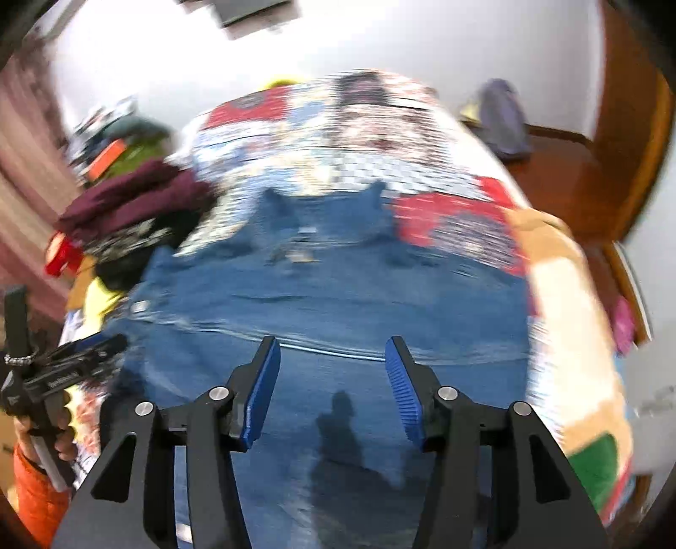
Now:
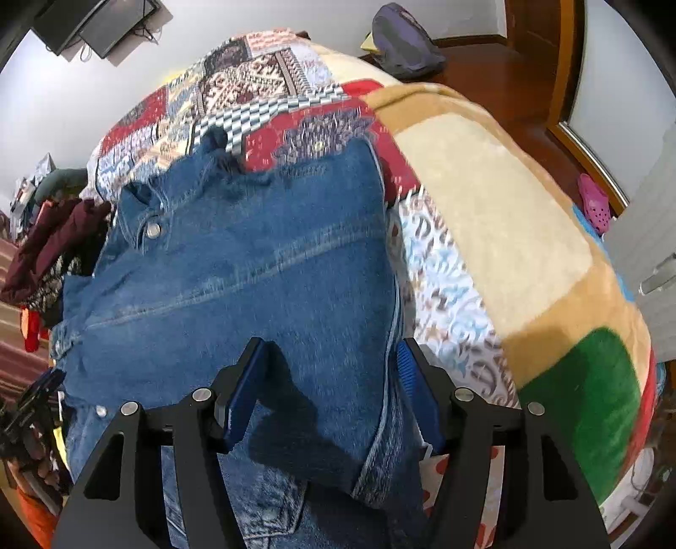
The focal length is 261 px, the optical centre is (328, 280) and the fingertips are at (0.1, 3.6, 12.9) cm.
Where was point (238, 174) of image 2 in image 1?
[397, 239]
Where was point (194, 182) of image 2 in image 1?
[360, 229]
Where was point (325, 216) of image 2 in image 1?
[491, 329]
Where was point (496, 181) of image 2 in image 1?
[583, 327]
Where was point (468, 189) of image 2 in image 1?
[569, 331]
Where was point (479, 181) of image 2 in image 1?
[576, 327]
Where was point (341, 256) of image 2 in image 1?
[497, 369]
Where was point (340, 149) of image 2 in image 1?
[492, 260]
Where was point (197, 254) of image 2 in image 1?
[357, 307]
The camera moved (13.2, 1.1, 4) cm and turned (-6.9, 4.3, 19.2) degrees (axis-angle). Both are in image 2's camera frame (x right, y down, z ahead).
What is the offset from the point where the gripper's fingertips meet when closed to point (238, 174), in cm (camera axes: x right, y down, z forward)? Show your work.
Same point in image 1: (397, 239)
Lens distortion: too large to triangulate
Depth: about 24.3 cm
Right of the camera: about -9.3 cm
Down from the camera: about -11.0 cm
From the fingertips = (right, down, depth) - fingertips = (-9.3, -11.0, 24.3) - (0.1, 3.6, 12.9) = (-9.4, -14.6, 11.4) cm
Would closing now pinch that exact spot? no
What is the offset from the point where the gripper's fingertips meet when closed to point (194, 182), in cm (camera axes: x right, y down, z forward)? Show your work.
Same point in image 1: (360, 229)
Lens distortion: too large to triangulate
Depth: about 24.8 cm
Right of the camera: about -14.9 cm
Down from the camera: about -10.9 cm
From the fingertips = (right, down, depth) - fingertips = (-14.9, -10.9, 24.8) - (0.1, 3.6, 12.9) = (-15.0, -14.5, 11.9) cm
Would closing now pinch that exact spot? no
